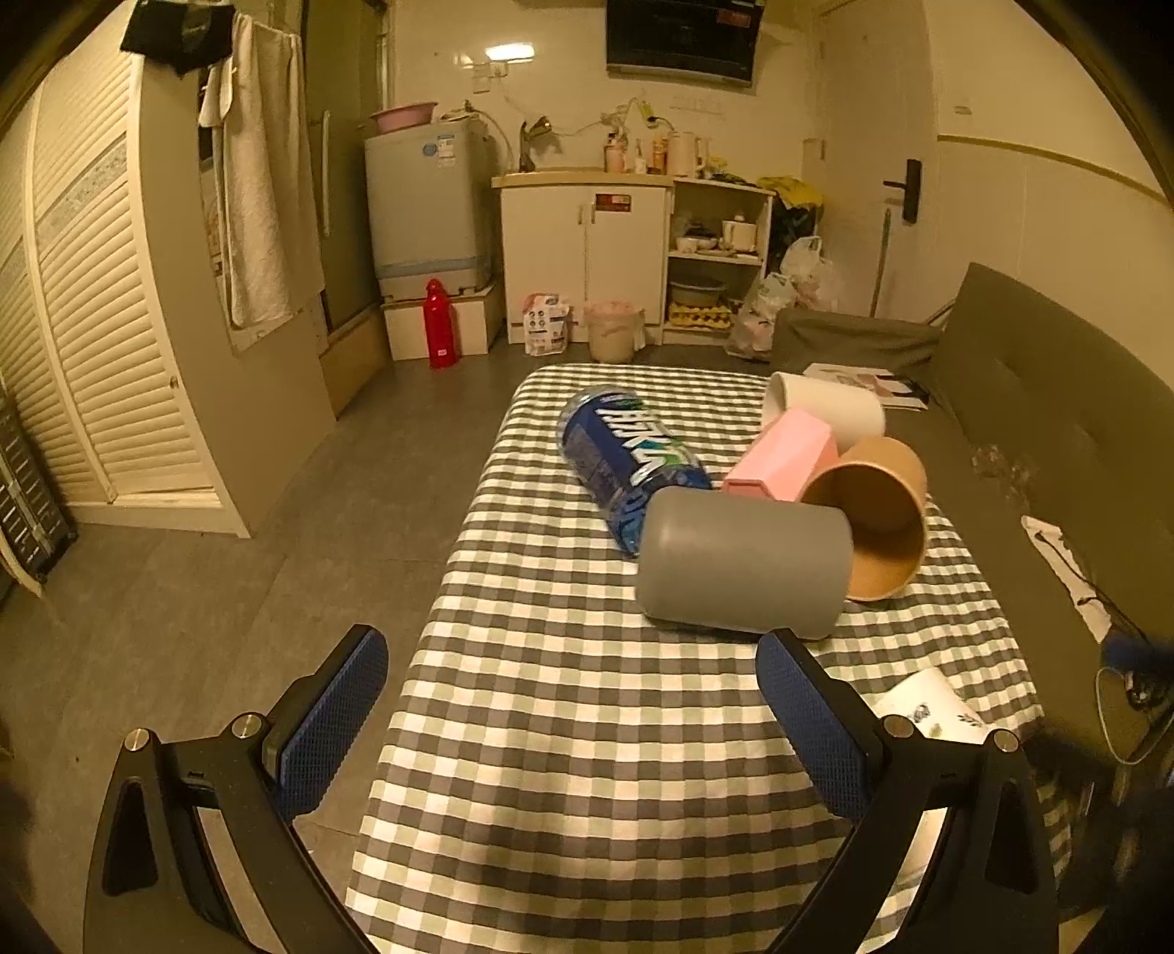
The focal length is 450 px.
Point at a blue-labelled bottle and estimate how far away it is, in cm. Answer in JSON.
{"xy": [628, 459], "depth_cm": 24.6}
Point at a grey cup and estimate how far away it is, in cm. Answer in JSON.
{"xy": [742, 569], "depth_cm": 19.3}
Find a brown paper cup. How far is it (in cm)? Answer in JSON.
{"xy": [877, 514], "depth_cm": 27.5}
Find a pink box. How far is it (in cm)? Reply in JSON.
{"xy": [782, 456], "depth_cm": 26.7}
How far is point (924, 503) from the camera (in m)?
0.201
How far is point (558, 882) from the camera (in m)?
0.131
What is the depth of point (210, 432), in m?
0.835
